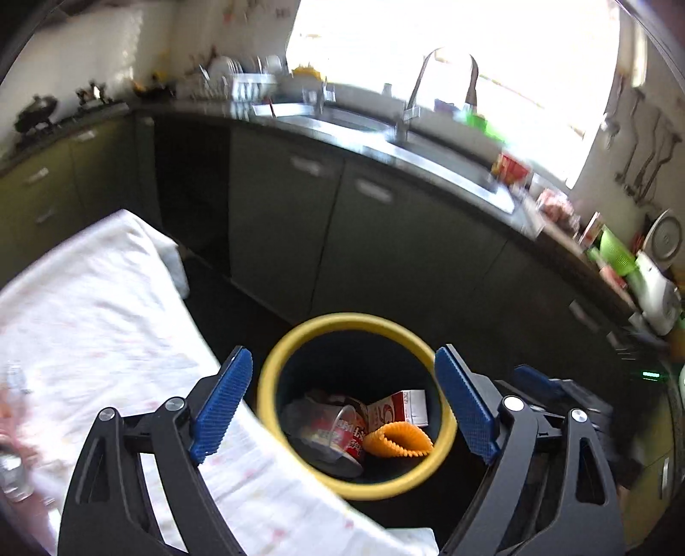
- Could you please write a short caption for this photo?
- A robotic gripper works in a kitchen with dark cabinets and a bright window.
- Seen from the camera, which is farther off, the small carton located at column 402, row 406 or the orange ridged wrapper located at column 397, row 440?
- the small carton
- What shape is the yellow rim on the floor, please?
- Round, like a ring.
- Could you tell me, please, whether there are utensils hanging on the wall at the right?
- Yes, there are.
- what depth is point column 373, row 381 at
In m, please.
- approximately 0.392 m
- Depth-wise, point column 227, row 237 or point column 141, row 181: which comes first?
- point column 227, row 237
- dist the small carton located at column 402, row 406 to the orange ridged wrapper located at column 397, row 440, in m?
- approximately 0.054 m
